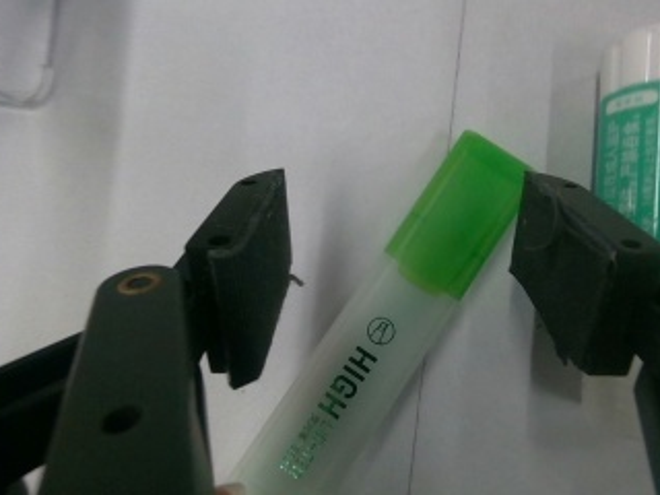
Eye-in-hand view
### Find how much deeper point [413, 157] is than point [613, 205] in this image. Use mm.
26 mm.

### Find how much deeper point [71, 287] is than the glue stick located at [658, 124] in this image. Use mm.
49 mm.

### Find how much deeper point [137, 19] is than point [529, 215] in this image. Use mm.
49 mm.

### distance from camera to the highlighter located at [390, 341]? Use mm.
112 mm.

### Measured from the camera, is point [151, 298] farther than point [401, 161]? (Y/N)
N.

